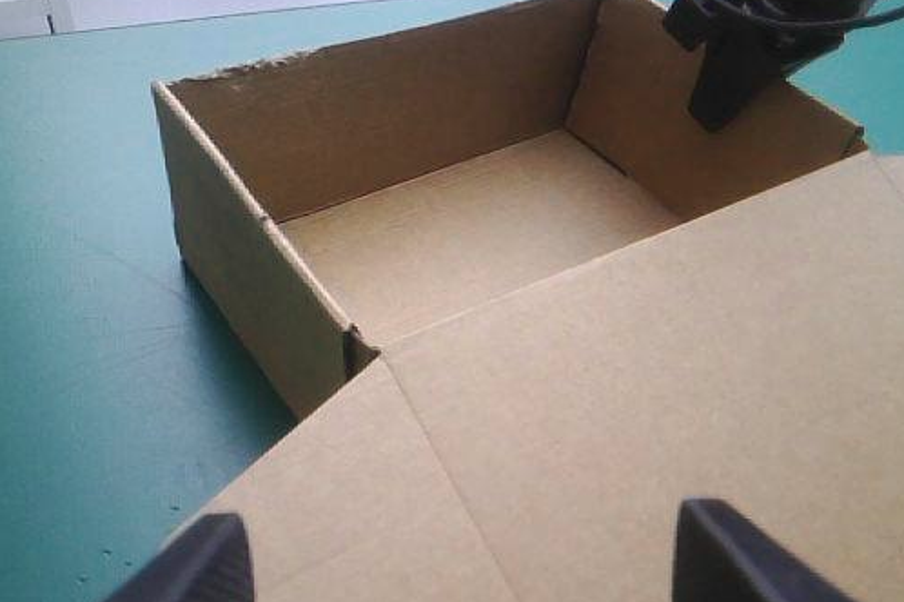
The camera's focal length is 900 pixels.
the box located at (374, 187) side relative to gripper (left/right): left
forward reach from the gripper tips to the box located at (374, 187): 42 centimetres
